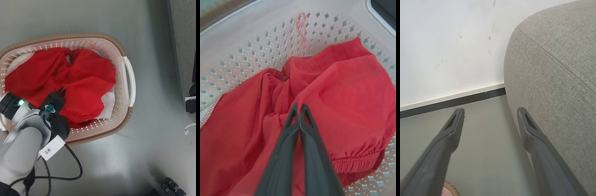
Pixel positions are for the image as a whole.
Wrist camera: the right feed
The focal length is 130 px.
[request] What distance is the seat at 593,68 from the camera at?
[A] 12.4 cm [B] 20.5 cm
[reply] [A]
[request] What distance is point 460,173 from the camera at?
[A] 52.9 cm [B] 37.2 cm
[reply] [B]
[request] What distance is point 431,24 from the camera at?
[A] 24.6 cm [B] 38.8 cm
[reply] [B]
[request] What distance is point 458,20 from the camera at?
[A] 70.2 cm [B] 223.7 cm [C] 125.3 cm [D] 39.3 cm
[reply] [D]
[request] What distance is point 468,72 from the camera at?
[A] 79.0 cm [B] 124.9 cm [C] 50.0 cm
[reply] [C]
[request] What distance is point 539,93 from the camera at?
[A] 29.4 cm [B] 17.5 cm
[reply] [B]
